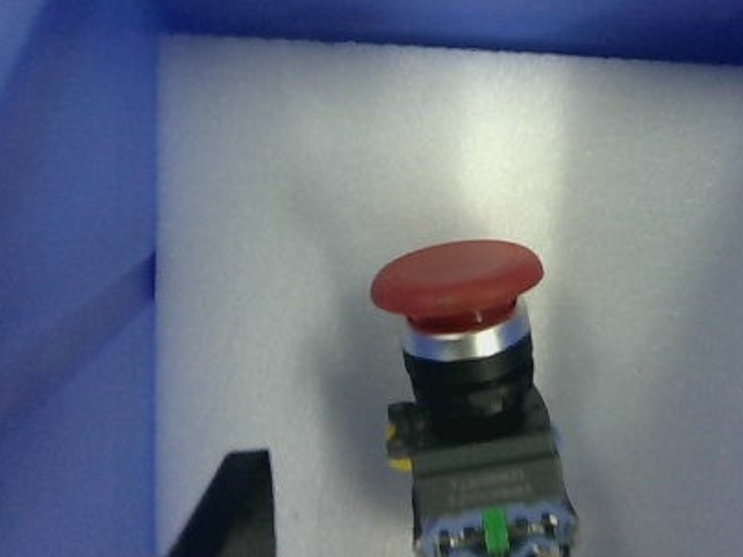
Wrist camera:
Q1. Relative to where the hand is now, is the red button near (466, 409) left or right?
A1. Left

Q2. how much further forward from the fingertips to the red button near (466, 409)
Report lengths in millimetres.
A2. Around 24 mm

